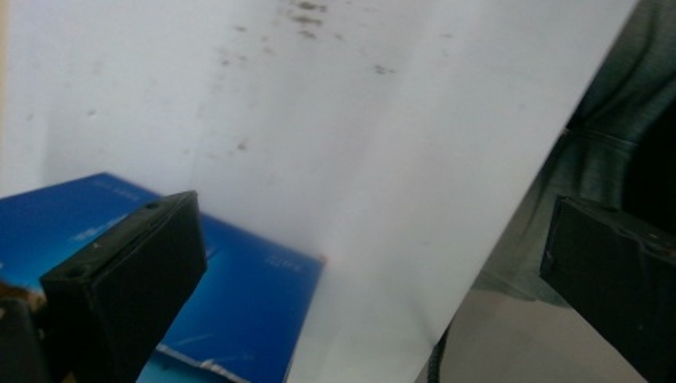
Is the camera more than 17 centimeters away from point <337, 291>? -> Yes.
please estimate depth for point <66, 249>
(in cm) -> 23.3
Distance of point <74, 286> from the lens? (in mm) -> 56
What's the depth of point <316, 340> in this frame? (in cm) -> 37.8
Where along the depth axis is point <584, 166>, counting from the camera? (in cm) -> 41.4
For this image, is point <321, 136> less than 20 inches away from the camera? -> Yes.
